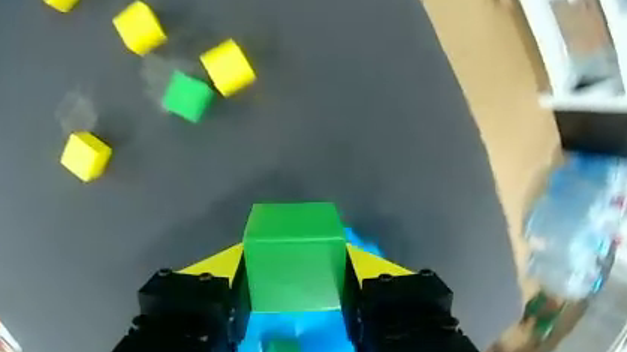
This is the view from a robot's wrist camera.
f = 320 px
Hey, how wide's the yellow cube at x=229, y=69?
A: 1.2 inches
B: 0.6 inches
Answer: A
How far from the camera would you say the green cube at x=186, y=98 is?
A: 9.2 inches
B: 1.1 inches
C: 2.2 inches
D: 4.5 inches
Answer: A
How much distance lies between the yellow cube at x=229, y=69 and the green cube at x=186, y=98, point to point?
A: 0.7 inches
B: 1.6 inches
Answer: B
